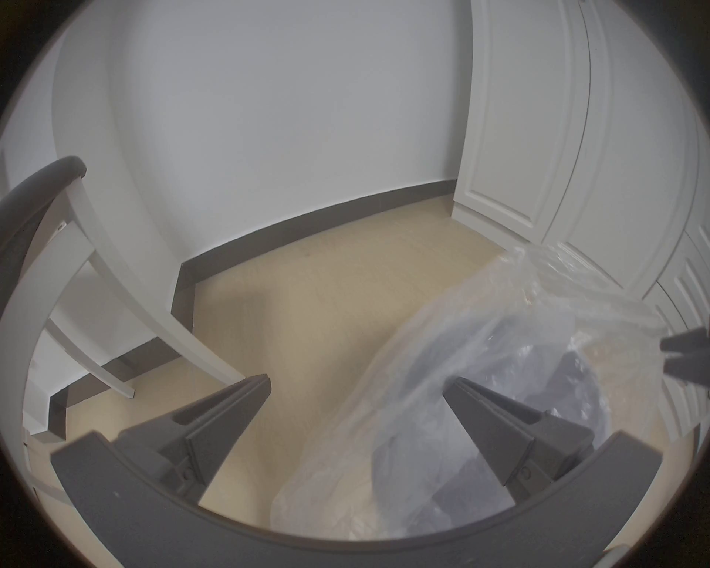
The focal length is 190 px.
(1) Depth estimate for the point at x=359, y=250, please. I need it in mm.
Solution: 634 mm
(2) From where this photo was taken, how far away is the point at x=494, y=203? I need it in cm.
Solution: 58 cm
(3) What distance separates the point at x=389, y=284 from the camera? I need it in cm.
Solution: 52 cm
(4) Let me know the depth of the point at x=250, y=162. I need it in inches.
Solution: 17 in
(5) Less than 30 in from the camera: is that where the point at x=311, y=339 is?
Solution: yes
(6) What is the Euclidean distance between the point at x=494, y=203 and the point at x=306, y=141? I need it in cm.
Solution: 69 cm
